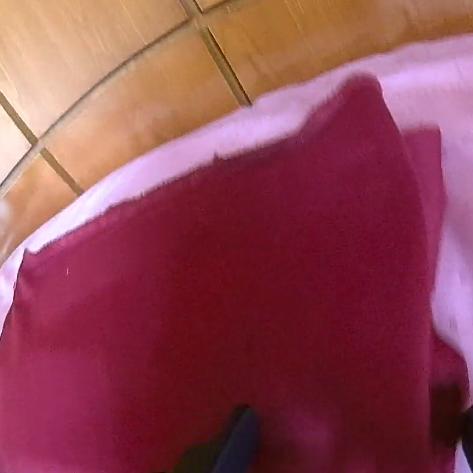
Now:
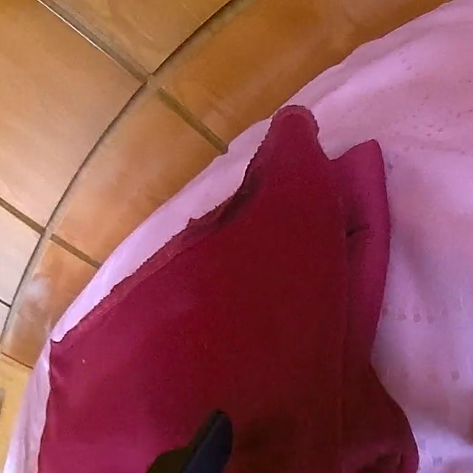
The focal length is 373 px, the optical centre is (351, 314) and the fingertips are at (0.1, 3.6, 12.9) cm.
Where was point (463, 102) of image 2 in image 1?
out of view
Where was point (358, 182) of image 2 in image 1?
[421, 158]
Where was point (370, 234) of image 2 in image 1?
[431, 205]
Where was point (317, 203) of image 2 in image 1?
[386, 165]
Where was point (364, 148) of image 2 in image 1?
[427, 130]
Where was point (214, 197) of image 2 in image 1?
[244, 141]
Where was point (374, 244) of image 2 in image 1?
[434, 214]
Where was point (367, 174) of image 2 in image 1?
[429, 153]
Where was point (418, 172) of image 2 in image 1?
out of view
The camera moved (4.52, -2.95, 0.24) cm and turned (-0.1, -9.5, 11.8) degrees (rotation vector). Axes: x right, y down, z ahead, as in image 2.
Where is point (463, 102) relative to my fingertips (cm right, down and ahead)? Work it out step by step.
Same point in image 1: out of view, so can't triangulate
Depth by eye ≈ 18.4 cm
Right of the camera ≈ 6.5 cm
Down from the camera ≈ -12.3 cm
From the fingertips = (right, down, depth) - fingertips = (6.5, -12.3, 18.4) - (0.1, 3.6, 12.9) = (6.4, -15.9, 5.5) cm
Between the fingers? no
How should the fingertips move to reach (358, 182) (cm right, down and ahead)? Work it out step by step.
Same point in image 1: (421, 158)
Lens distortion: significant, but it mostly cancels in the depth
With the camera's turn undone = (421, 158) rotated by (0.1, 9.5, -11.8) degrees = (452, 133)
Shift in x = 452 - 358 = 94 px
Pixels from centre = 452 - 351 = 101 px
Depth = (focal length × move right - pixels from centre × move ahead) / shift = (373 × 4.52 - 101 × 0.24) / 94 = (1685.96 - 24.24) / 94 = 1661.72 / 94 = 17.7 cm
Right of the camera ≈ 0.4 cm
Down from the camera ≈ -6.6 cm
From the fingertips = (right, down, depth) - fingertips = (0.4, -6.6, 17.7) - (0.1, 3.6, 12.9) = (0.3, -10.2, 4.8) cm
Between the fingers? no
